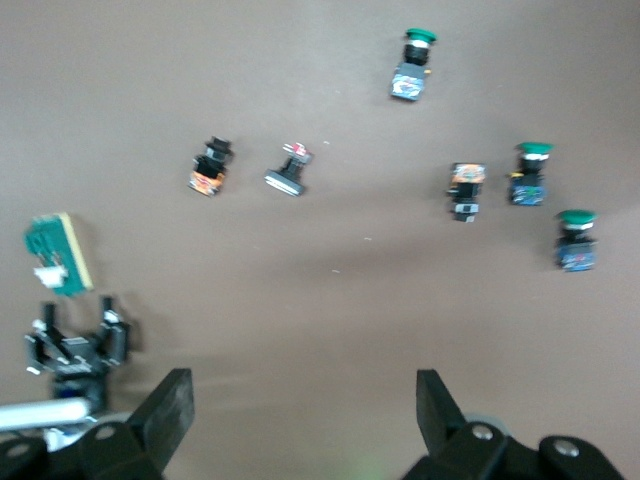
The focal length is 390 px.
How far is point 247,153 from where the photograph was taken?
53.3 centimetres

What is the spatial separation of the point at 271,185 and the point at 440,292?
0.288 metres

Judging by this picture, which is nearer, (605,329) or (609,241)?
(609,241)

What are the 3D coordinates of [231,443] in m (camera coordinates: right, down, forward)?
(-0.160, 0.355, 0.676)

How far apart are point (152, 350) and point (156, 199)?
0.837 ft

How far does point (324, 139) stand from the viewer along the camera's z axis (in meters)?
0.519

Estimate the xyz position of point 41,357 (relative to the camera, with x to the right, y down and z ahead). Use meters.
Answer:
(-0.448, 0.185, 0.611)

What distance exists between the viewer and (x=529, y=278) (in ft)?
1.796

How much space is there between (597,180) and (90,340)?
2.519 ft

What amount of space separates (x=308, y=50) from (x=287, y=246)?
0.264 meters

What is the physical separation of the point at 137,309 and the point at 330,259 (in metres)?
0.323

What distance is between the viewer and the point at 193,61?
50.6 cm

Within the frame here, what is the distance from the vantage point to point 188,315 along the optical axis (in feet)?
2.006

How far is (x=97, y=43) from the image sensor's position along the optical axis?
0.510m

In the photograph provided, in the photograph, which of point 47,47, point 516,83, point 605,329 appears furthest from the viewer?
point 605,329

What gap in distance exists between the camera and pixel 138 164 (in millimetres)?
550

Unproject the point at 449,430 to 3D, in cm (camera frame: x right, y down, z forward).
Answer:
(3.7, 5.5, 11.2)

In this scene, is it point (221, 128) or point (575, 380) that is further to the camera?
point (575, 380)

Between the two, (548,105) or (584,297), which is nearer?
(548,105)

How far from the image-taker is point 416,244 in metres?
0.548

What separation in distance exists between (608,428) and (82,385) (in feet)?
2.718

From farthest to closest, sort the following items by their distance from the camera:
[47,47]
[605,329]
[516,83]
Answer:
1. [605,329]
2. [47,47]
3. [516,83]

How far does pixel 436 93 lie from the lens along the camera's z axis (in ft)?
1.612
